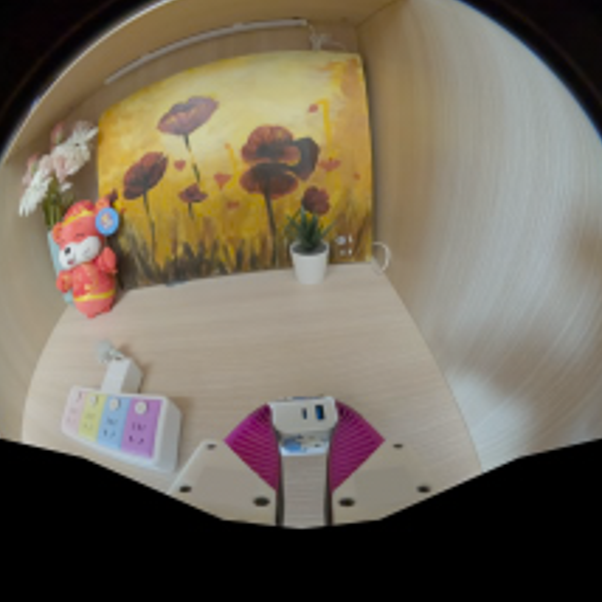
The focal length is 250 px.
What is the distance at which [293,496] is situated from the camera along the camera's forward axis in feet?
0.633

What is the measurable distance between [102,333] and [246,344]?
0.359 m

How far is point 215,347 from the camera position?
0.364 metres

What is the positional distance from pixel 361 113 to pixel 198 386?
1.904ft

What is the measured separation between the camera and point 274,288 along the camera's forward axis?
473 mm

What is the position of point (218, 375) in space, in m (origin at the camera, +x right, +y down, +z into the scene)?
(-0.117, 0.104, 0.322)

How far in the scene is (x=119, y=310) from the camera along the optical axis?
46.3cm

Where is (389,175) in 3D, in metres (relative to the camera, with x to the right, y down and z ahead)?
(0.158, -0.225, 0.379)

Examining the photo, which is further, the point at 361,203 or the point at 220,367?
the point at 361,203

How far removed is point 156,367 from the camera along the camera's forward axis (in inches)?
13.20

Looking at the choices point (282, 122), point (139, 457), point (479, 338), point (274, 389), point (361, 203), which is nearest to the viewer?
point (139, 457)

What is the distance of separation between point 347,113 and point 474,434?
1.935ft

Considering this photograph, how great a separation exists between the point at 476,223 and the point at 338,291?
0.948 ft

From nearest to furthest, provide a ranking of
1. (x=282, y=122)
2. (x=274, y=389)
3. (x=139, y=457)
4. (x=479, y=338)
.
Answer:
(x=139, y=457) → (x=479, y=338) → (x=274, y=389) → (x=282, y=122)

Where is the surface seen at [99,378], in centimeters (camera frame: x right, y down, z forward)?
(-34.7, 13.1, 29.6)

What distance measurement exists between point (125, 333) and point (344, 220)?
20.50 inches

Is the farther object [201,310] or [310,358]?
[201,310]

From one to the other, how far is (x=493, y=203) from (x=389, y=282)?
1.011 feet

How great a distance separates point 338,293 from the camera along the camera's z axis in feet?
1.473

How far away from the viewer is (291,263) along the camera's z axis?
1.787 feet

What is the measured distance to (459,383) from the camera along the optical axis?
0.825 feet

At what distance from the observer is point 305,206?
1.603 ft

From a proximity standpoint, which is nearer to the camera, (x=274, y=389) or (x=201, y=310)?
(x=274, y=389)
